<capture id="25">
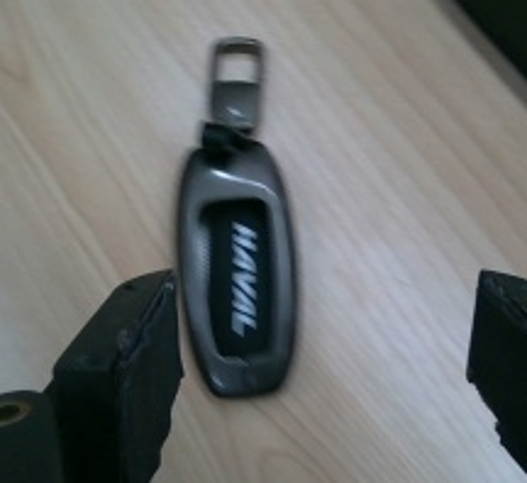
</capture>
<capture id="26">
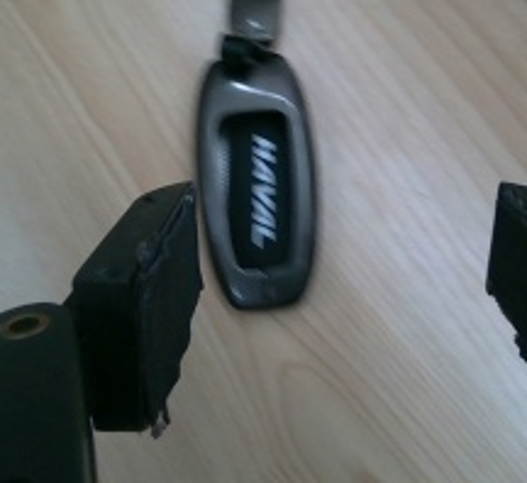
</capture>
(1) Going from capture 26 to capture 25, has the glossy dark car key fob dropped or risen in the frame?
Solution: Dropped.
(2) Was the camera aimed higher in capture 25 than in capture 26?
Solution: Yes.
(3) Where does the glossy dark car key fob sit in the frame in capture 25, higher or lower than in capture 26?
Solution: Lower.
